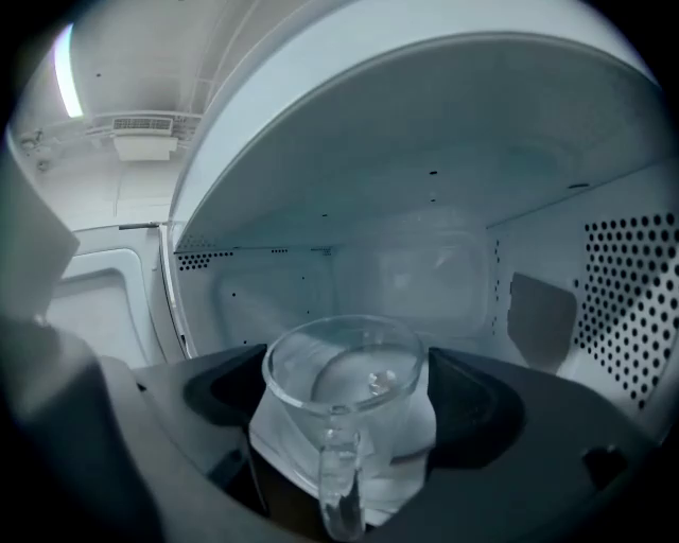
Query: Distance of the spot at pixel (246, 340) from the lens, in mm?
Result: About 187 millimeters from the camera.
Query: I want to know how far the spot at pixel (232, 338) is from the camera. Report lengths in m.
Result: Depth: 0.167 meters.
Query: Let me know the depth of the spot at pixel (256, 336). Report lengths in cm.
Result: I'd estimate 20.2 centimeters.
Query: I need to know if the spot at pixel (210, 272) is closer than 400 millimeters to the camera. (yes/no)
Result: Yes.
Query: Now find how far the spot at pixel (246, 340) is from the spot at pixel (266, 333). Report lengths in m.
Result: Close to 0.036 meters.
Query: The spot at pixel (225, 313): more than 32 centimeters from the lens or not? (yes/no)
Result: No.
